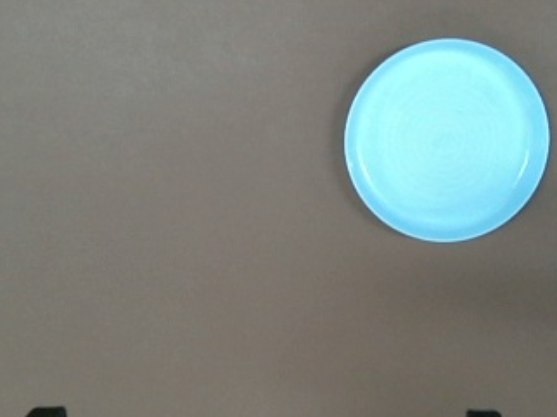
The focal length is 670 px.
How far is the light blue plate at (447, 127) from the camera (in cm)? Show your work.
Real size ~ 18.6 cm
Edges: (375, 212), (520, 68)
Size in the image = sqrt((520 - 375)**2 + (212 - 68)**2) = 204 px
Distance = focal length * real size / size in the image = 670 * 18.6 / 204 = 61.1 cm
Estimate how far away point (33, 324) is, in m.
0.68
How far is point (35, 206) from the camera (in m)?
0.67
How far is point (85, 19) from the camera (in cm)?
63.7
